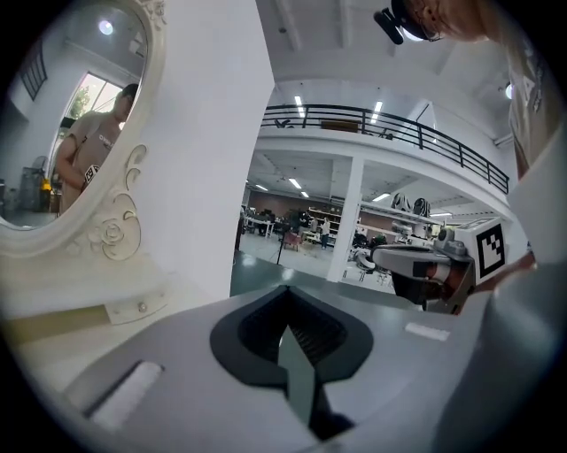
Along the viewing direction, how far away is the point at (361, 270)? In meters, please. 2.175 m
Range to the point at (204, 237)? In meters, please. 0.533 m
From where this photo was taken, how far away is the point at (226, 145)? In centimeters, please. 52.7 cm
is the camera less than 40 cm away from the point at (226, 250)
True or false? False
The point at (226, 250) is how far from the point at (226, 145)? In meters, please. 0.544 m
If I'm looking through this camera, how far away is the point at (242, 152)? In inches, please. 25.6 in
